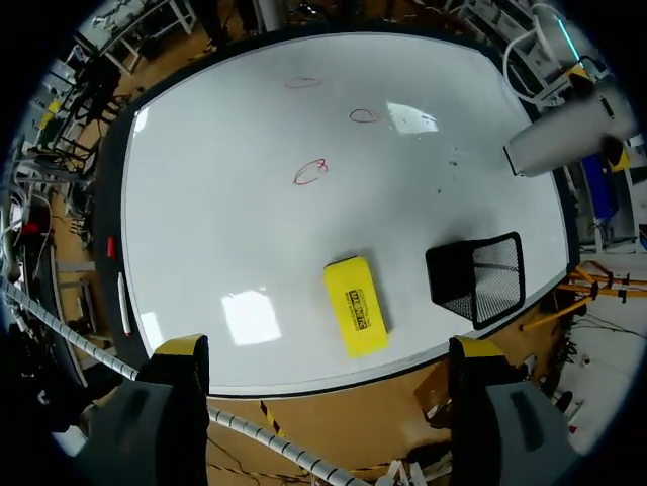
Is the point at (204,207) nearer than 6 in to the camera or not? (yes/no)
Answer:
no
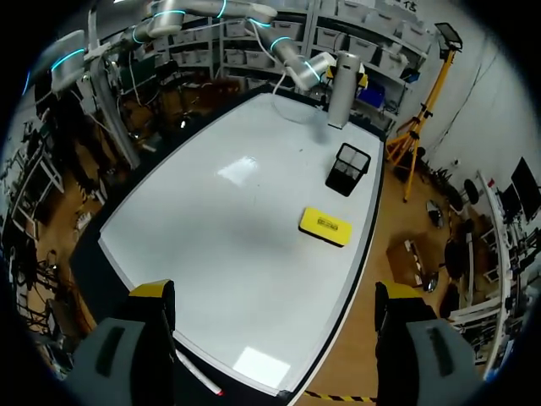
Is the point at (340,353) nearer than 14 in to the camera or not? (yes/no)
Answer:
no
